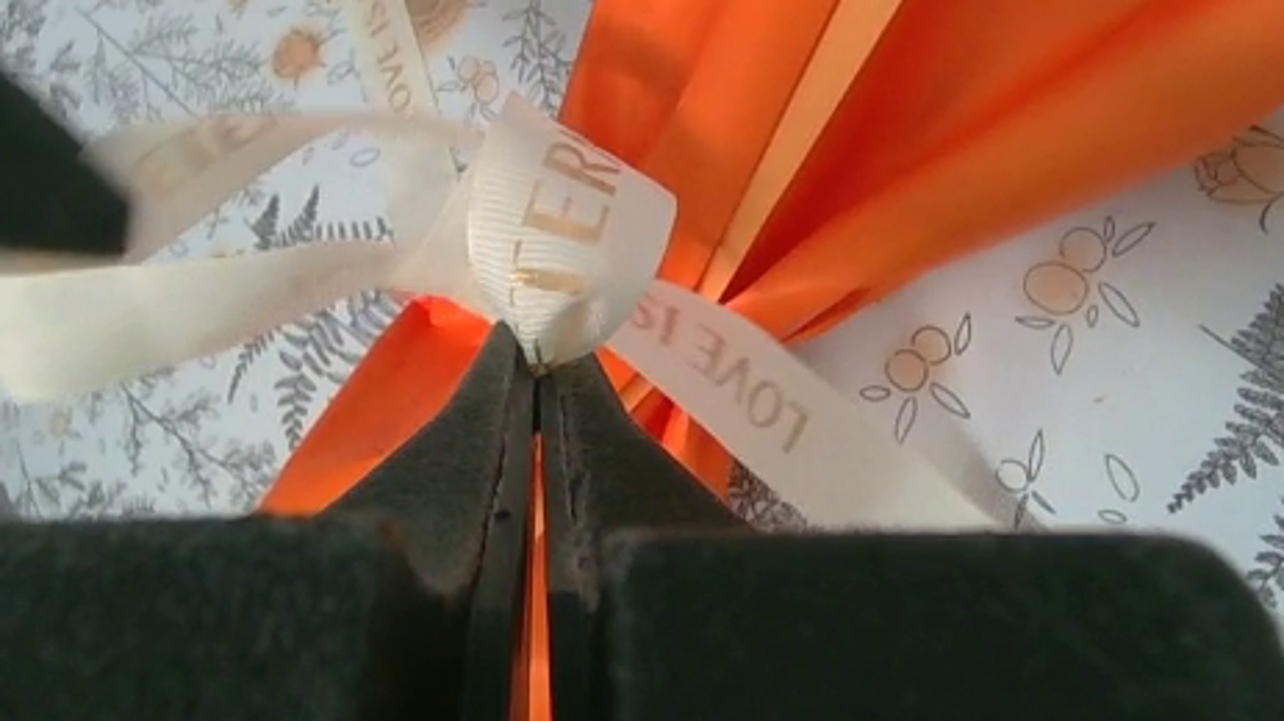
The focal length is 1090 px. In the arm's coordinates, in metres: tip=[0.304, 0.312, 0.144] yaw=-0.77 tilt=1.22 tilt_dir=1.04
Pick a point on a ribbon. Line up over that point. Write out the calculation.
Ribbon: pixel (575, 245)
Spot straight below the gripper: (769, 405)
Error right in the picture: about 0.019 m (measured parallel to the ground, though from here the point appears left of the landing spot)
Error up in the picture: about 0.008 m
Picture right, in the arm's axes = (cos(yaw), sin(yaw)) = (cos(-0.77), sin(-0.77)) = (0.718, -0.696)
Picture up, in the arm's axes = (-sin(yaw), cos(yaw)) = (0.696, 0.718)
Move = error right * picture right + error up * picture up = 0.019 * (0.718, -0.696) + 0.008 * (0.696, 0.718) = (0.019, -0.007) m
Goal = tip + move = (0.304, 0.312) + (0.019, -0.007) = (0.323, 0.305) m
Length of the move = sqrt(0.019^2 + (-0.007)^2) = 0.02025 m
Lined up before moving (within 0.02 m)? 0.02025 >= 0.02, so no
